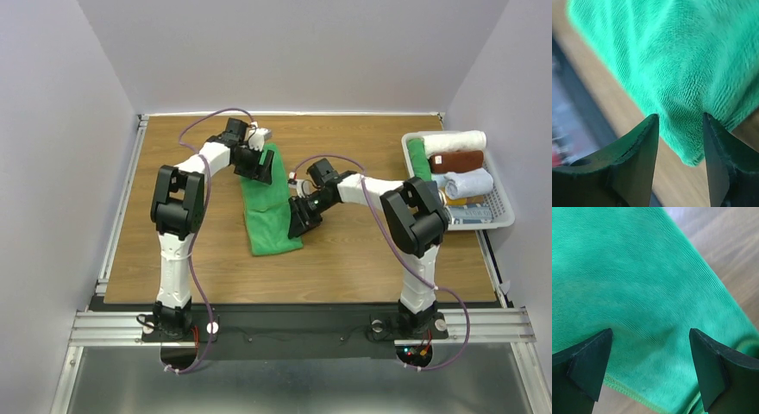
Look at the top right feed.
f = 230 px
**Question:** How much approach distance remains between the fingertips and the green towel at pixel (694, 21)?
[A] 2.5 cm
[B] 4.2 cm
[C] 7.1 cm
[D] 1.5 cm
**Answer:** A

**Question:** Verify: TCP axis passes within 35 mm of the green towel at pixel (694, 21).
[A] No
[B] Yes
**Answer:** A

